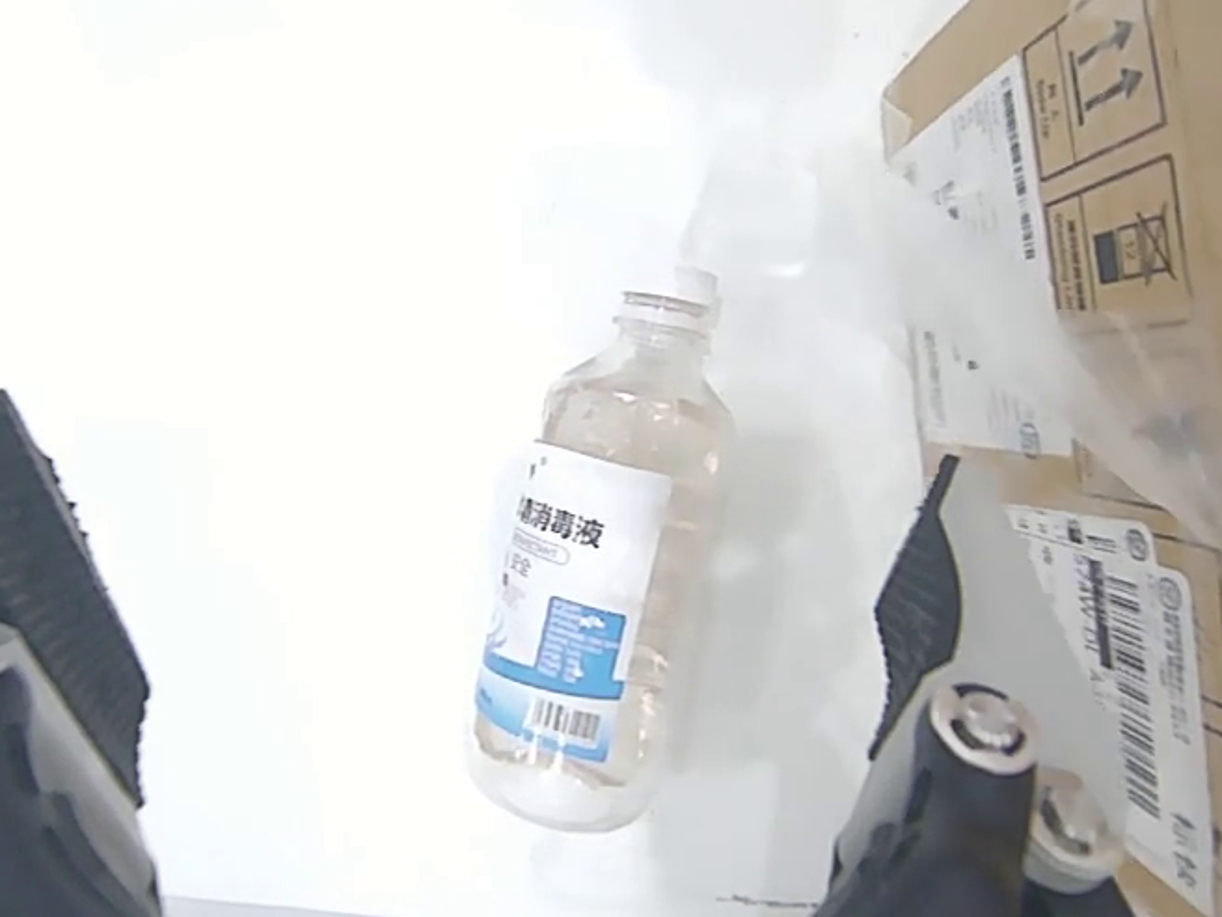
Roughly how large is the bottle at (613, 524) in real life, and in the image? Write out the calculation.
Physical size ≈ 17.5 cm
Edges: (549, 824), (666, 277)
Size in the image = √((666 − 549)² + (824 − 277)²) = 559 px
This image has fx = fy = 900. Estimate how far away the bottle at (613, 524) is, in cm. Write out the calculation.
Depth = focal length × physical size ÷ size in the image = 900 × 17.5 ÷ 559 = 28.2 cm
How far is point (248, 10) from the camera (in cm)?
34.4
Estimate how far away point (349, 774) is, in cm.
34.4
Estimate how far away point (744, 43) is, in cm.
32.7
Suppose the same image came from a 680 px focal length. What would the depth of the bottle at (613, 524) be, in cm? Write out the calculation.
Depth = focal length × physical size ÷ size in the image = 680 × 17.5 ÷ 559 = 21.3 cm
